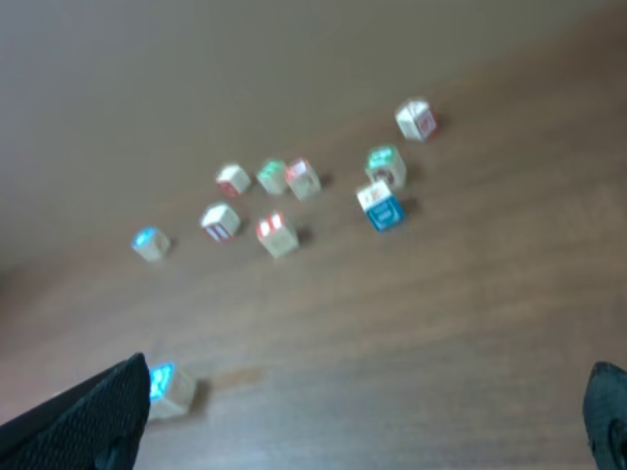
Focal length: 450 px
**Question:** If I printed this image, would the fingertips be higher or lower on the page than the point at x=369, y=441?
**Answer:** The fingertips are higher in the image.

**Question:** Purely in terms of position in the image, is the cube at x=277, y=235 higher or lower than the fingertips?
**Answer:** In the image, the cube at x=277, y=235 appears higher than the fingertips.

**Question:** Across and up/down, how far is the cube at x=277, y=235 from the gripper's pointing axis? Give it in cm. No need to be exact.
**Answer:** The gripper should go 9 cm left and 13 cm down.

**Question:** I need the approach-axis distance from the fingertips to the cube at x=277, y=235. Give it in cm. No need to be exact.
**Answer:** I'd say 33 cm.

